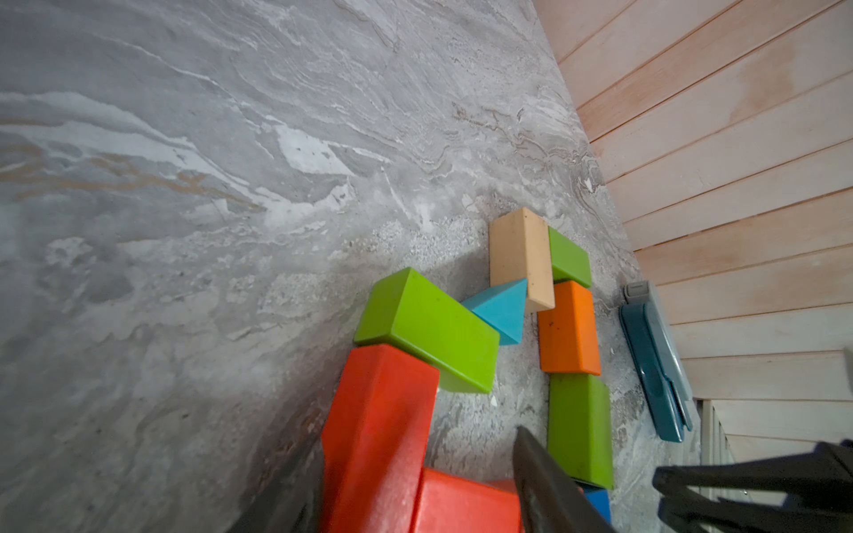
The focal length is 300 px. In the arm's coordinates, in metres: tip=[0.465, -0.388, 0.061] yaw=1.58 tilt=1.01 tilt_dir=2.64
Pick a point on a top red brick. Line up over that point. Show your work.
Top red brick: pixel (378, 415)
Spot straight below the gripper: (407, 439)
Gap right in the image: about -0.012 m
Gap up in the image: about 0.008 m
Image right, in the arm's axes = (cos(yaw), sin(yaw)) = (cos(1.58), sin(1.58)) = (-0.009, 1.000)
Image up, in the arm's axes = (-sin(yaw), cos(yaw)) = (-1.000, -0.009)
Move = gap right * image right + gap up * image up = -0.012 * (-0.009, 1.000) + 0.008 * (-1.000, -0.009) = (-0.008, -0.012) m
Target = tip + move = (0.465, -0.388) + (-0.008, -0.012) = (0.457, -0.400) m
Length of the move = sqrt((-0.008)^2 + (-0.012)^2) = 0.014 m
Lined up to begin with (within 0.02 m)? 0.014 < 0.02, so yes
